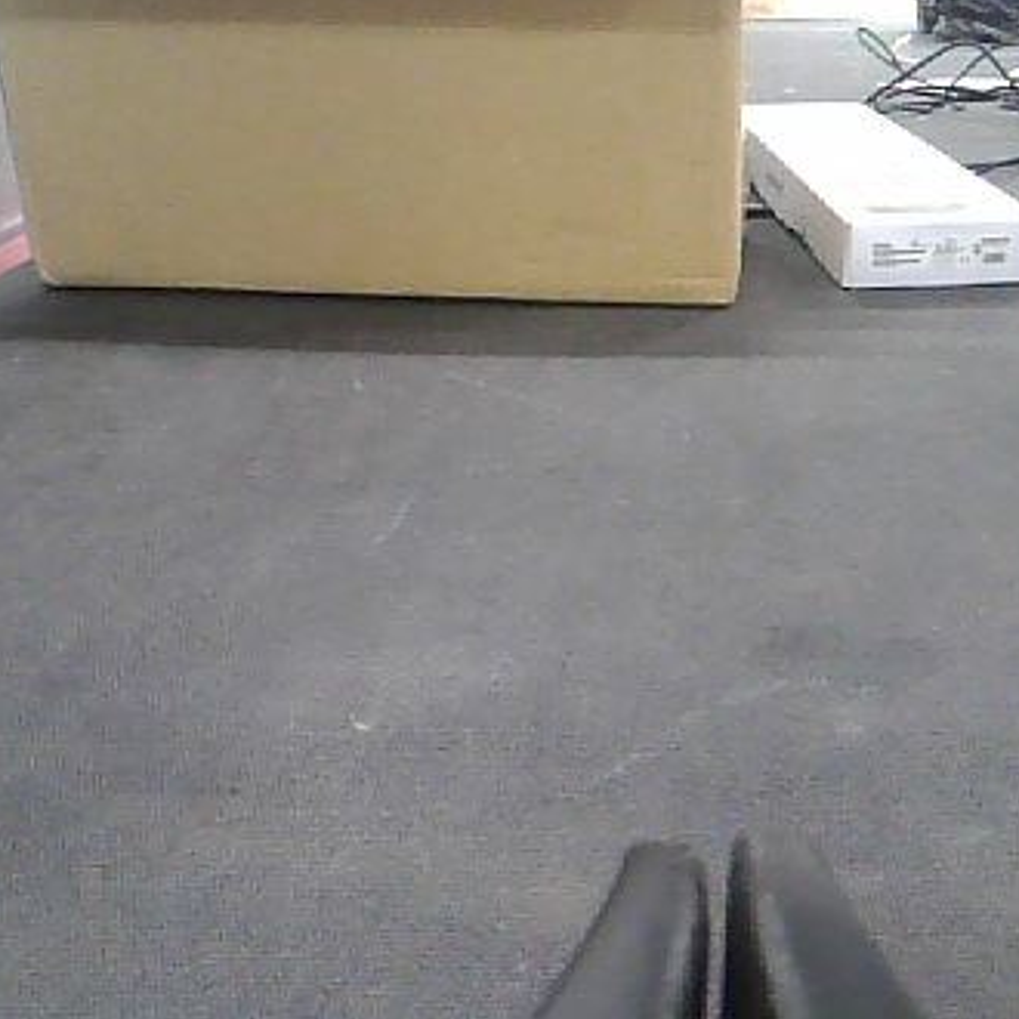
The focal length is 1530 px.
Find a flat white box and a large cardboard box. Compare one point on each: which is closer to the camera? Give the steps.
Flat white box: pixel (890, 196), depth: about 111.0 cm
Large cardboard box: pixel (362, 88), depth: about 93.7 cm
Comparison: 93.7 < 111.0
Closer to the camera: large cardboard box
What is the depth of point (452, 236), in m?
0.98
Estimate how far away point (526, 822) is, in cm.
44.1
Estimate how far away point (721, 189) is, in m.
0.96
